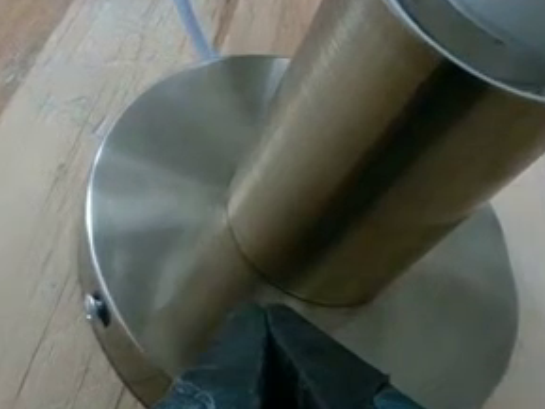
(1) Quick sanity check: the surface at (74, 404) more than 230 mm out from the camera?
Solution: no
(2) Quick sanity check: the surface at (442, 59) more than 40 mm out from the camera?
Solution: yes
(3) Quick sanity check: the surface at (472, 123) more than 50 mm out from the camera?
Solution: yes
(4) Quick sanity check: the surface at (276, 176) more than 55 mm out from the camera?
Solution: yes
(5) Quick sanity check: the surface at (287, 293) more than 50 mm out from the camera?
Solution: yes
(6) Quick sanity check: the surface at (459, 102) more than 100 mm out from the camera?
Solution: no
